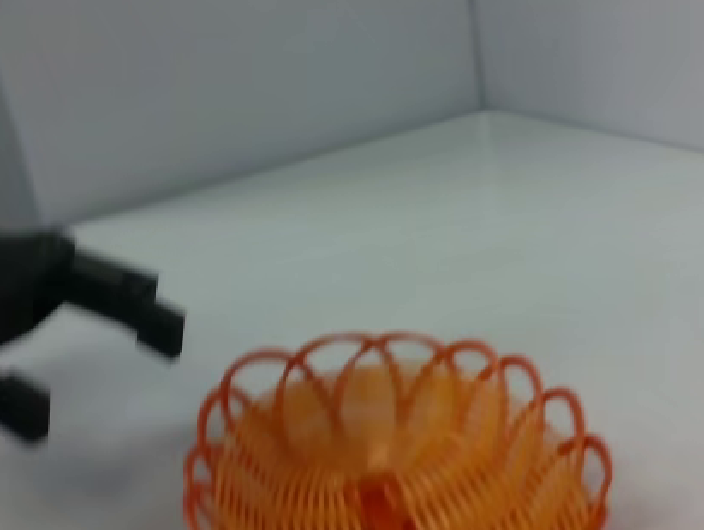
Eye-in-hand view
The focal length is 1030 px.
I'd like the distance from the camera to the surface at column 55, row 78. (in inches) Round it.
30 in.

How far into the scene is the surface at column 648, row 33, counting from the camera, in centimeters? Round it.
70 cm.

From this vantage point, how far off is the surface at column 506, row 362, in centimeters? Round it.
38 cm.

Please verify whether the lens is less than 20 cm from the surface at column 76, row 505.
No.

